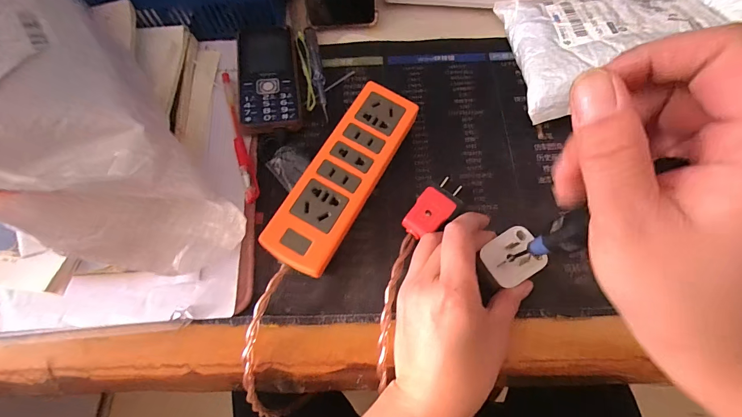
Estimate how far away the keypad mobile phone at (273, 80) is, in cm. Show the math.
Edges: (263, 29), (272, 131)
Actual span across the view ≈ 10.4 cm
Span in pixels = sqrt((272 - 263)^2 + (131 - 29)^2) = 102 px
Focal length ≈ 340 px
Distance from the camera = focal length * actual span / span in pixels = 340 * 10.4 / 102 = 34.7 cm
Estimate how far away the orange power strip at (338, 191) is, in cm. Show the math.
Edges: (390, 89), (283, 264)
Actual span across the view ≈ 17.6 cm
Span in pixels = sqrt((390 - 283)^2 + (264 - 89)^2) = 205 px
Distance from the camera = focal length * actual span / span in pixels = 340 * 17.6 / 205 = 29.2 cm
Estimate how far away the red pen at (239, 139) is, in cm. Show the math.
Edges: (227, 72), (254, 203)
Actual span across the view ≈ 12.9 cm
Span in pixels = sqrt((254 - 227)^2 + (203 - 72)^2) = 134 px
Distance from the camera = focal length * actual span / span in pixels = 340 * 12.9 / 134 = 32.7 cm
